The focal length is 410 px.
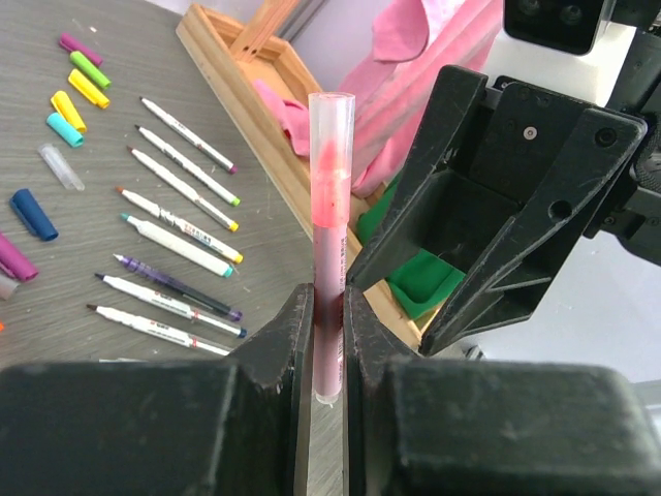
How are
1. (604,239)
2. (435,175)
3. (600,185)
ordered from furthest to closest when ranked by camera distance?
(604,239) → (435,175) → (600,185)

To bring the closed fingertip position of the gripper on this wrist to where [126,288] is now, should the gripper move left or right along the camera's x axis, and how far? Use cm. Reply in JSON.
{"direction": "left", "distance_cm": 15.7}

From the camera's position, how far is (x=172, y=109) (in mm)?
491

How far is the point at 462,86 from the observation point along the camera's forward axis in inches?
7.33

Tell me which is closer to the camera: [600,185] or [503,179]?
[600,185]

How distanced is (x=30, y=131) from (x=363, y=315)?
14.31 inches

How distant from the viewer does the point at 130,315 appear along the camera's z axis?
0.993 ft

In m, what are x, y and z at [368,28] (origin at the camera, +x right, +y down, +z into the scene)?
(0.071, -0.422, 0.766)

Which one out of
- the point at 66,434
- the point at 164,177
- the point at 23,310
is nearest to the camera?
the point at 66,434

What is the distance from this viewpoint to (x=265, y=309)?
419 mm

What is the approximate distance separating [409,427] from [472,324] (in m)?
0.16

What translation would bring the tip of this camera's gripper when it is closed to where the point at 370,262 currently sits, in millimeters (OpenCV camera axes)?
(20, -11, 32)

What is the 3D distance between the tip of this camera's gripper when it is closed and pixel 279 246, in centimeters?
35.0

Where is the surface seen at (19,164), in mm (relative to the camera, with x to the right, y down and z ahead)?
(-244, -66, 313)

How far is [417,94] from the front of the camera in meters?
0.54

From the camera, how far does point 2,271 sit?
0.27m

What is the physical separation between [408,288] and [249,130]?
0.31 m

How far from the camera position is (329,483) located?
14.12 inches

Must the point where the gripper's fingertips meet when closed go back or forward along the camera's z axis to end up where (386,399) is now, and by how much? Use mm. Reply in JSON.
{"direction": "back", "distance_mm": 107}

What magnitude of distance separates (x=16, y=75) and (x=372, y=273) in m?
0.38

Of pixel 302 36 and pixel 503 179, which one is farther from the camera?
pixel 302 36

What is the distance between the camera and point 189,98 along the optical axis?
52.8 centimetres

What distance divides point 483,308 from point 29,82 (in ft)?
1.40

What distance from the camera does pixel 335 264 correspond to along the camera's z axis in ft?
0.43

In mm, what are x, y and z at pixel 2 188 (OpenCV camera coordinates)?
(-242, -45, 294)

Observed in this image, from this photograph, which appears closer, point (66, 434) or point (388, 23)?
point (66, 434)

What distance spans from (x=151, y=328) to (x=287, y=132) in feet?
1.09
